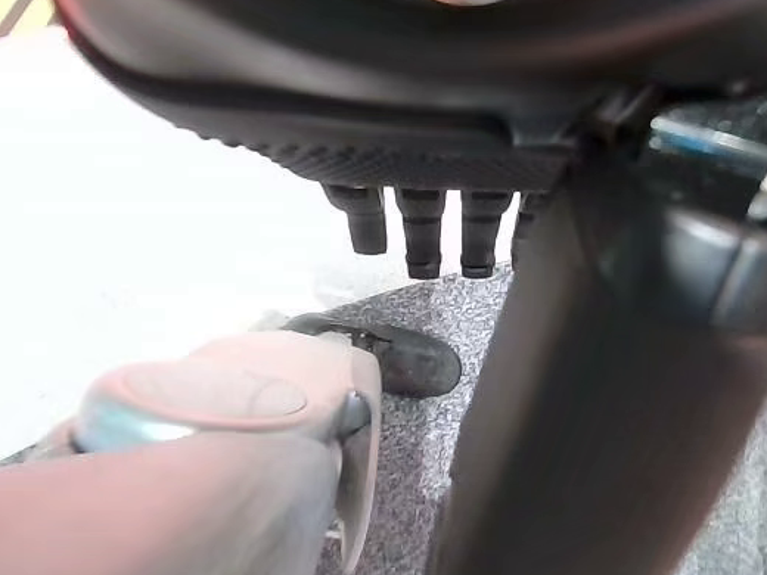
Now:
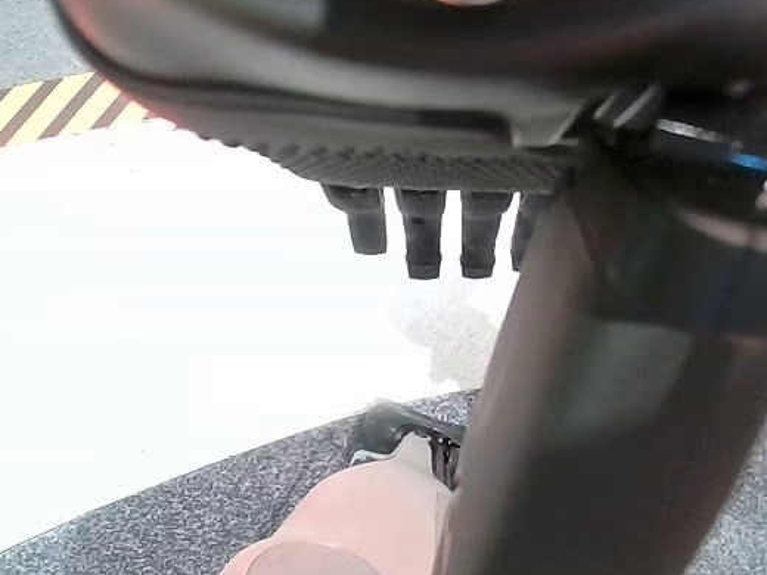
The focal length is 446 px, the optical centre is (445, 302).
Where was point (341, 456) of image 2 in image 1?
hidden
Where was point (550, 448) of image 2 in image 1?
on the gripper
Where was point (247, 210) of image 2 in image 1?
[120, 126]
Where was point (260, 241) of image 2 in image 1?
[140, 158]
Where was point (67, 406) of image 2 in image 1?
out of view
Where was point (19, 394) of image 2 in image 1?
out of view
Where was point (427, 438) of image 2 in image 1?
[346, 333]
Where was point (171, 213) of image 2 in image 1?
[35, 138]
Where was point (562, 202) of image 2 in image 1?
on the gripper
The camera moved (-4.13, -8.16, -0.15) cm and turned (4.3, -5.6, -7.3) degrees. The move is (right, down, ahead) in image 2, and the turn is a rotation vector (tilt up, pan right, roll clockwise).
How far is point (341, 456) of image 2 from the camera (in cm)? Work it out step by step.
In image 1: hidden, so can't triangulate
Estimated depth ≈ 47.6 cm
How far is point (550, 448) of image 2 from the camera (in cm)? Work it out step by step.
In image 1: it moves with the camera, so can't triangulate
Estimated depth ≈ 6.5 cm
